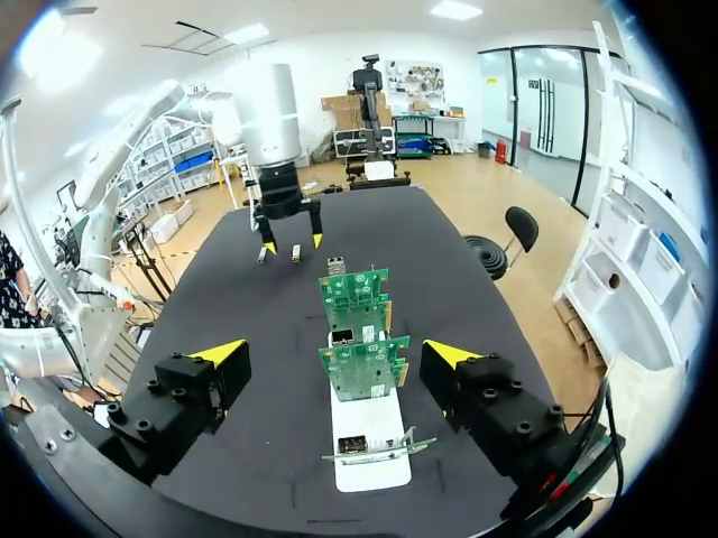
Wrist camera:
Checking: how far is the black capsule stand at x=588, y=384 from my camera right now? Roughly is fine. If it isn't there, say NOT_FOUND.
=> NOT_FOUND
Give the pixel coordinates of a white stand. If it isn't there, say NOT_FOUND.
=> x=371, y=437
